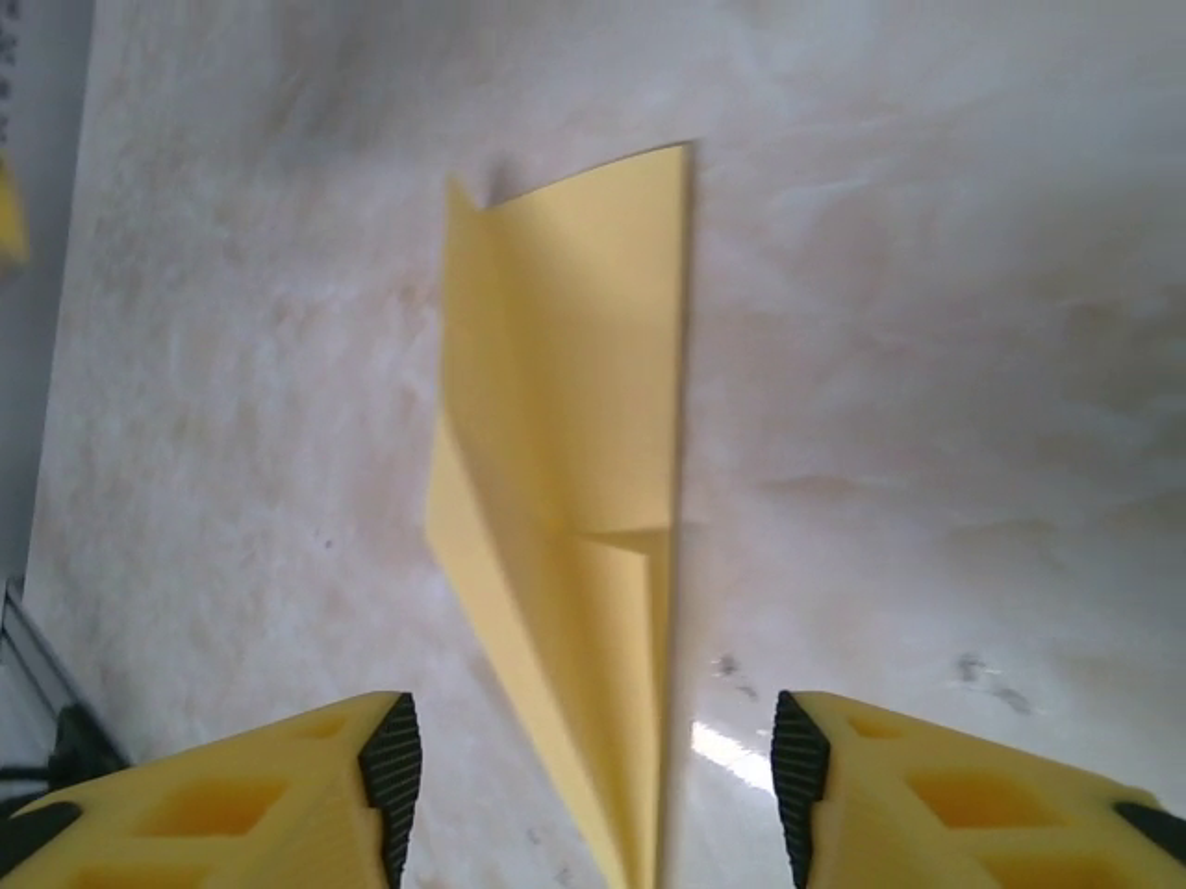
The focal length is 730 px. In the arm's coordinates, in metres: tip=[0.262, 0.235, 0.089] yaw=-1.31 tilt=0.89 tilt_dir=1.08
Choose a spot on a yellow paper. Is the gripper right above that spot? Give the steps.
Yellow paper: at (558, 417)
Spot straight below the gripper: (845, 650)
Offset right in the picture ≈ -0.080 m
Offset up in the picture ≈ 0.057 m
Picture right, in the arm's axes = (cos(yaw), sin(yaw)) = (cos(-1.31), sin(-1.31)) = (0.258, -0.966)
Picture up, in the arm's axes = (-sin(yaw), cos(yaw)) = (0.966, 0.258)
Move = offset right · picture right + offset up · picture up = -0.080 · (0.258, -0.966) + 0.057 · (0.966, 0.258) = (0.034, 0.092) m
New position = tip + move = (0.262, 0.235) + (0.034, 0.092) = (0.296, 0.327) m
Length of the move = √(0.034² + 0.092²) = 0.098 m
Lined up (within 0.02 m)? 0.098 ≥ 0.02, so no
